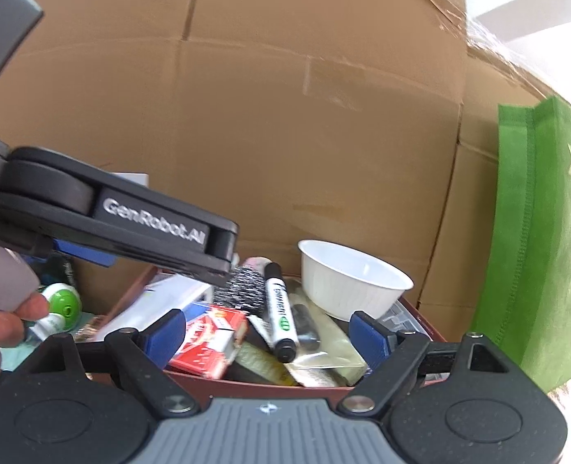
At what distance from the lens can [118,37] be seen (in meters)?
0.205

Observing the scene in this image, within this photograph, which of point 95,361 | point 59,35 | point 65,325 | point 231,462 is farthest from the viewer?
point 65,325

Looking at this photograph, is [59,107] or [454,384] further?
[59,107]

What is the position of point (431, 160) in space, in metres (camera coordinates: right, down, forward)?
(0.146, -0.072, 0.276)

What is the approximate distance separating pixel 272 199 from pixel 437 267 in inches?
7.72

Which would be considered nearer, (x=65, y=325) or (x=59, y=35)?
(x=59, y=35)

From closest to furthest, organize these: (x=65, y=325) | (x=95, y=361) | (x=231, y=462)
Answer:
1. (x=231, y=462)
2. (x=95, y=361)
3. (x=65, y=325)

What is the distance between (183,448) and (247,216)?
0.760 feet

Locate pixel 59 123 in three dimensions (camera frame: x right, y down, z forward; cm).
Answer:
(-21.2, -10.6, 21.9)

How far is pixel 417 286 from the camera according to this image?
0.312m

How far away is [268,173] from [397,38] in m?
0.184

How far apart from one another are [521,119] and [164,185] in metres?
0.354

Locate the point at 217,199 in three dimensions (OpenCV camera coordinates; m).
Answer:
(-0.059, -0.028, 0.260)

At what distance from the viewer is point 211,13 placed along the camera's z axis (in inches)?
8.34

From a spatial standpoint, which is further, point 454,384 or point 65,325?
point 65,325

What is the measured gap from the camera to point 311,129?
0.254 meters

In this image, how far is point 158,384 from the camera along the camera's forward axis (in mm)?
61

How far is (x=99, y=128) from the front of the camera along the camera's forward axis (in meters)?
0.227

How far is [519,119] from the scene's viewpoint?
9.01 inches

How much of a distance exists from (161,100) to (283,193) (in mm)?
135

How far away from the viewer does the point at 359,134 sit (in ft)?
0.853

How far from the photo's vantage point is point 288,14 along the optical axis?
0.221 metres

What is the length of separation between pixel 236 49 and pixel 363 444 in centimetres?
27.1
